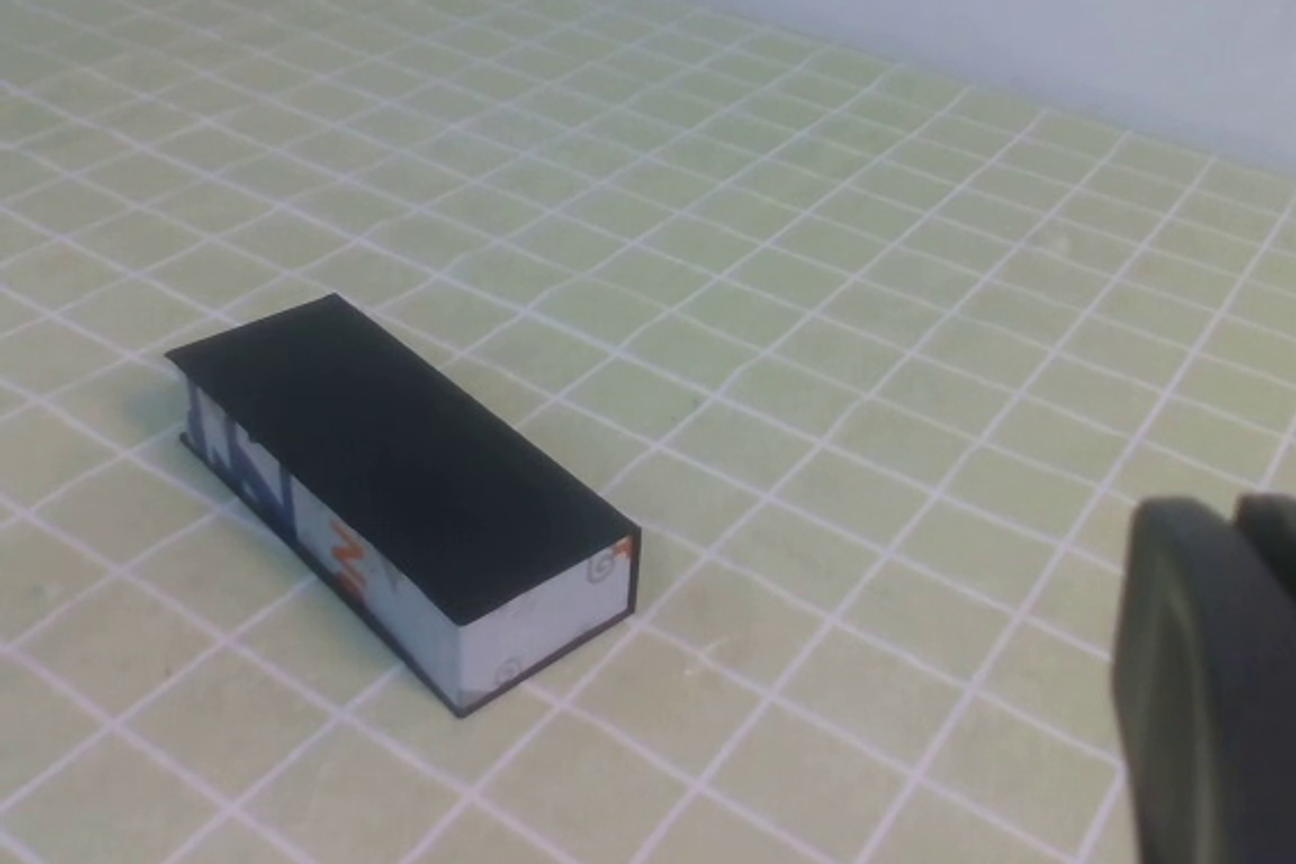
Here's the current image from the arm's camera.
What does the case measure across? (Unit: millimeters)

73 millimeters

